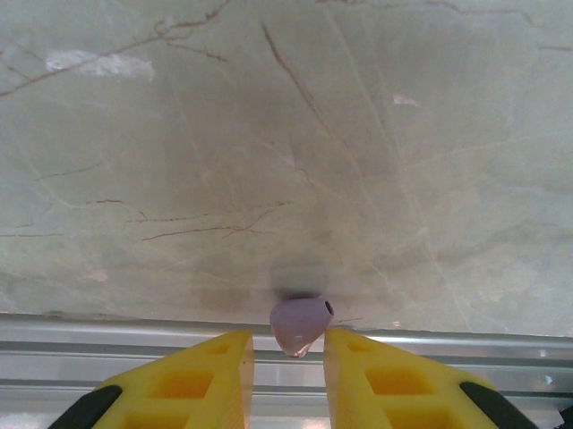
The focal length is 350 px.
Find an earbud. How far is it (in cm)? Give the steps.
Location: (299, 321)
Edges: (278, 343), (317, 298)
Size in pixels = sqrt((317 - 278)^2 + (343 - 298)^2) = 60 px
Physical size: about 1.5 cm
Depth = focal length * physical size / size in pixels = 350 * 1.5 / 60 = 8.8 cm
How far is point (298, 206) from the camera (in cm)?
7.3
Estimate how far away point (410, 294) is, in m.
0.097
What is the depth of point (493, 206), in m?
0.075
